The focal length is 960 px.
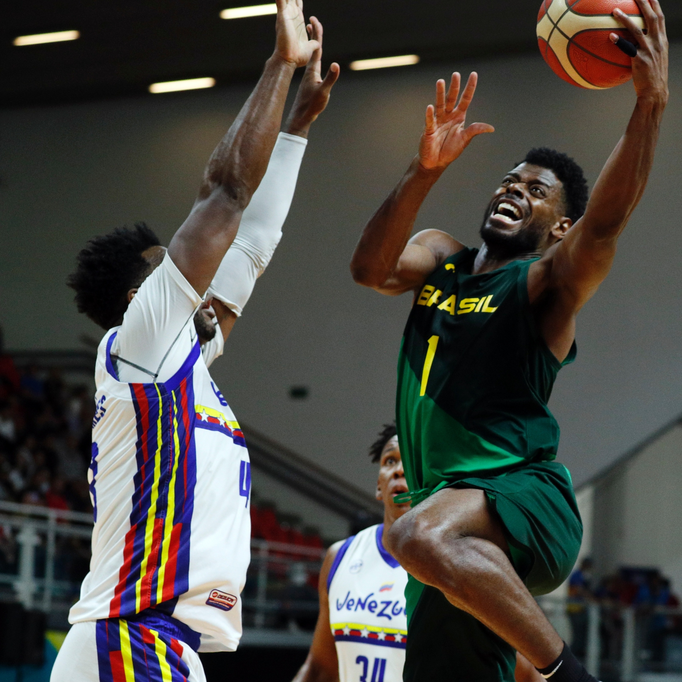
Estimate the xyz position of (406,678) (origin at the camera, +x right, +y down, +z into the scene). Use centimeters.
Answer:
(22, 113, 322)

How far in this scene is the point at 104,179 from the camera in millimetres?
16531

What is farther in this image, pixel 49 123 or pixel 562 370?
pixel 49 123

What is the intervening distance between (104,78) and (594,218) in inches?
568

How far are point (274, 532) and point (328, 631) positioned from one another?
32.1 feet

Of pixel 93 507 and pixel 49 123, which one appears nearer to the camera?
pixel 93 507

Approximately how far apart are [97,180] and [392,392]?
21.0 ft

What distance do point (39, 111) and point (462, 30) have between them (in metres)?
7.80

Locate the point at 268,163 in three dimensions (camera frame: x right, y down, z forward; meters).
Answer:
(-0.26, -0.63, 3.42)

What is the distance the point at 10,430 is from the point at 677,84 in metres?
10.7

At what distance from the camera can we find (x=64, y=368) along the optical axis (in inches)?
657

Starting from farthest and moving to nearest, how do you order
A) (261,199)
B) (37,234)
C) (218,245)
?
(37,234)
(261,199)
(218,245)

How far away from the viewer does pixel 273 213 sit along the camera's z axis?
3.76m

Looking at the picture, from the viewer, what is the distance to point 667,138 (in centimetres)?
1354

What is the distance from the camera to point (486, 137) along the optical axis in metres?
14.3

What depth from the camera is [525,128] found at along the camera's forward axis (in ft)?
46.1

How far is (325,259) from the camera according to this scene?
1534 centimetres

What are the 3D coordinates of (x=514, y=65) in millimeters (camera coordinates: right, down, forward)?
(2589, -4107, 14375)

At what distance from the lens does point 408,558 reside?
2.79 metres

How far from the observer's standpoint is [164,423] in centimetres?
292

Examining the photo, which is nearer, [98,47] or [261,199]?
[261,199]

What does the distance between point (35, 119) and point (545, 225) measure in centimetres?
1543

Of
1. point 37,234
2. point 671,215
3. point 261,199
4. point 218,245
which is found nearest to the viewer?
point 218,245
